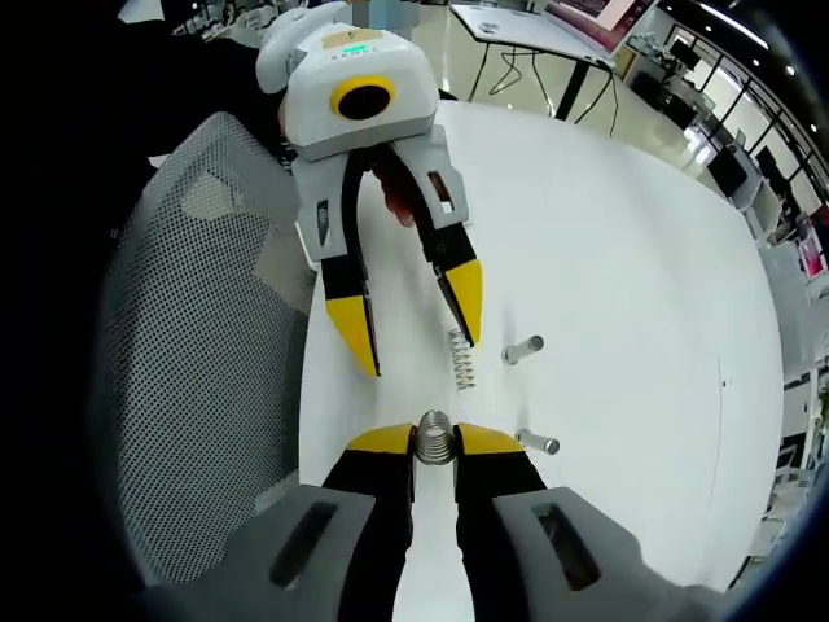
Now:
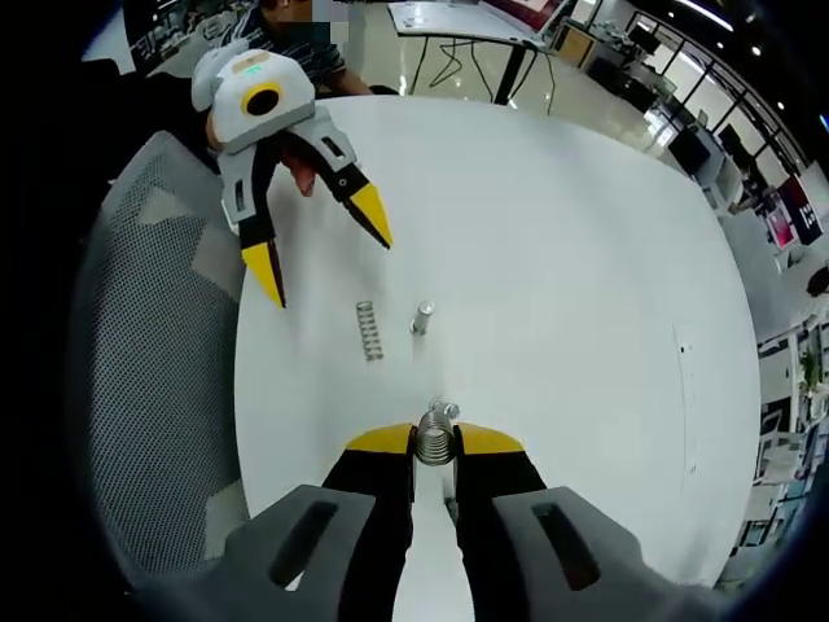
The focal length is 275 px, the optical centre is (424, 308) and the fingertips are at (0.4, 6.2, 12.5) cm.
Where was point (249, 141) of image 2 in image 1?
[338, 149]
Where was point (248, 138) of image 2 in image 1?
[336, 144]
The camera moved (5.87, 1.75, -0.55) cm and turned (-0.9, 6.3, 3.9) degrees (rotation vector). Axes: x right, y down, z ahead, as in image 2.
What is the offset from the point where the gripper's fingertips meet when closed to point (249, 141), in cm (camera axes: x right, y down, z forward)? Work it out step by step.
Same point in image 1: (338, 149)
Lens distortion: too large to triangulate
Depth ≈ 14.1 cm
Right of the camera ≈ -12.6 cm
Down from the camera ≈ -12.0 cm
Offset = (right, down, depth) − fingertips = (-12.6, -12.0, 14.1) − (0.4, 6.2, 12.5) = (-13.0, -18.2, 1.6) cm
Would the fingertips close on that exact spot? no
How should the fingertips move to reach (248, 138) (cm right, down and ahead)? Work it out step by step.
Same point in image 1: (336, 144)
Lens distortion: too large to triangulate
Depth ≈ 13.6 cm
Right of the camera ≈ -12.4 cm
Down from the camera ≈ -12.0 cm
Offset = (right, down, depth) − fingertips = (-12.4, -12.0, 13.6) − (0.4, 6.2, 12.5) = (-12.8, -18.2, 1.1) cm
Would the fingertips close on that exact spot? no
